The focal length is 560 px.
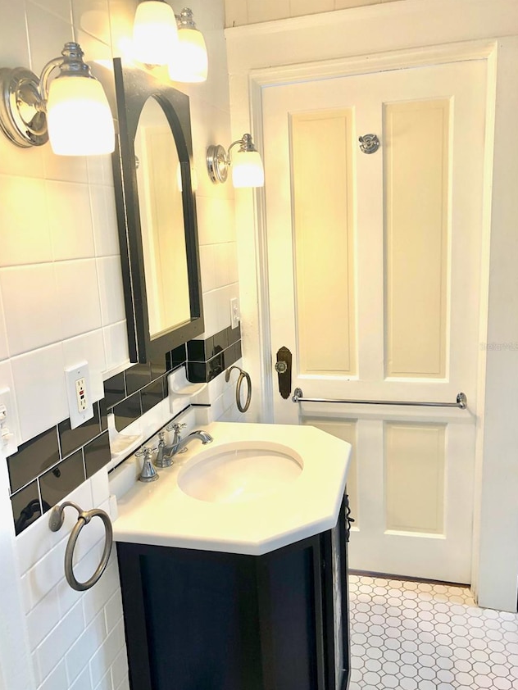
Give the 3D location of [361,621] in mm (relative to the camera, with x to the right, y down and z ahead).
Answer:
(378, 1016, 2066)

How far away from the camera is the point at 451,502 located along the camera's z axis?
2.16 m

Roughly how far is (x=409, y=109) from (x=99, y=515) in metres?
1.62

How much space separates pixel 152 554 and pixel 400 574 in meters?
1.38

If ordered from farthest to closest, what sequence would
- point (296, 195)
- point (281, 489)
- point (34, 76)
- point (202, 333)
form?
point (296, 195) > point (202, 333) > point (281, 489) > point (34, 76)

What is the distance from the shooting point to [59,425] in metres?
1.04

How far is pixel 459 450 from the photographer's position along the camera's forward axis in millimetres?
2114

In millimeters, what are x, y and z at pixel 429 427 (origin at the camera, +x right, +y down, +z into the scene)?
(647, 313, 2140)

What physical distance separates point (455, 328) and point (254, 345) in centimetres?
73

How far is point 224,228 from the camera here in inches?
76.2

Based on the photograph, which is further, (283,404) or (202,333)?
(283,404)

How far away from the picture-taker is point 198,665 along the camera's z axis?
52.1 inches

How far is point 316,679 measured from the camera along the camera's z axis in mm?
1383

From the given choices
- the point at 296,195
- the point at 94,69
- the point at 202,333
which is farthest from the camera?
the point at 296,195

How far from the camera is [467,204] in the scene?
1.92 meters

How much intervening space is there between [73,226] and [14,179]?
0.61ft

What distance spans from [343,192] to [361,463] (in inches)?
40.9

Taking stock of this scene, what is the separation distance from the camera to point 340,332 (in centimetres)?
213

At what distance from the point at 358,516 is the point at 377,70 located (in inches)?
65.5

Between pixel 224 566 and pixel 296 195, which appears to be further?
pixel 296 195

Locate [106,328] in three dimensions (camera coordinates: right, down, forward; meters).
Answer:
(-0.33, -0.04, 1.22)

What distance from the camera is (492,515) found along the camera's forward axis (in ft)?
6.68

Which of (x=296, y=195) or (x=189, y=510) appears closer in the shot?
(x=189, y=510)
